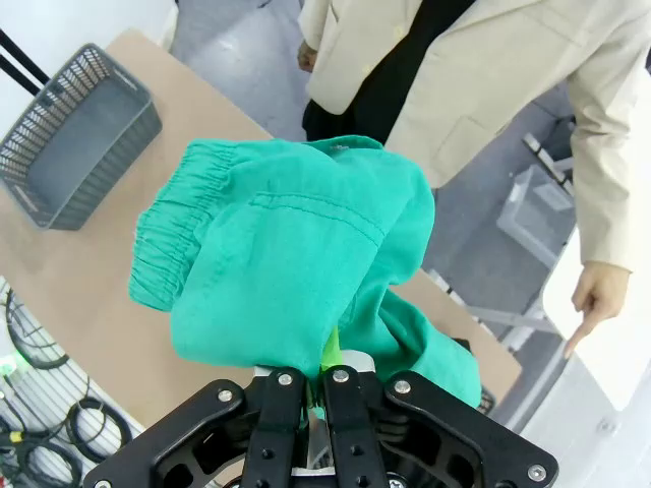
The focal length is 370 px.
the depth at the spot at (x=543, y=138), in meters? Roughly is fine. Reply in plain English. The spot at (x=543, y=138) is at a depth of 1.9 meters.
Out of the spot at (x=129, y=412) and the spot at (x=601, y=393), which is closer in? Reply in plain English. In this photo, of the spot at (x=129, y=412) and the spot at (x=601, y=393), the one closer to the camera is the spot at (x=129, y=412).
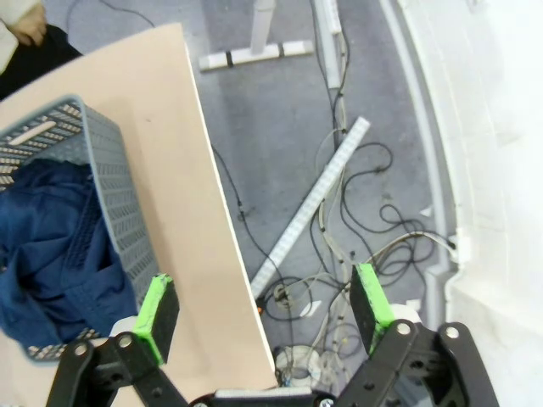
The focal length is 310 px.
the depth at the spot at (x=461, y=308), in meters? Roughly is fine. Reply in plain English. The spot at (x=461, y=308) is at a depth of 1.2 meters.
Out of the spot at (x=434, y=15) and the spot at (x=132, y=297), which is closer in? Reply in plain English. In this photo, of the spot at (x=434, y=15) and the spot at (x=132, y=297), the one closer to the camera is the spot at (x=132, y=297).
